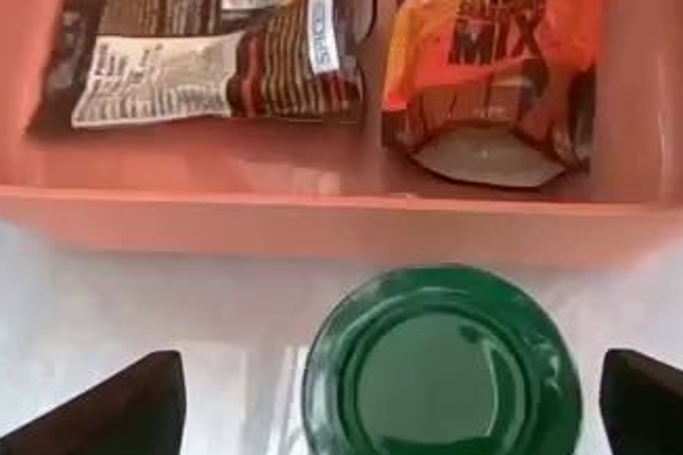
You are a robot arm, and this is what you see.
Would the camera flash's light be weaker by the time it reached the green-lidded jar than at the flat packets at <501, 26>? No.
A robot must accept the correct claim about distance to the camera. Which does it accept: the green-lidded jar is nearer or the flat packets at <501, 26> is nearer? The green-lidded jar is nearer.
If this image loads line by line from the top down, which of the green-lidded jar or the flat packets at <501, 26> appears on screen first? The flat packets.
If the picture loses rows of pixels from its bottom, does the flat packets at <501, 26> outlast the green-lidded jar? Yes.
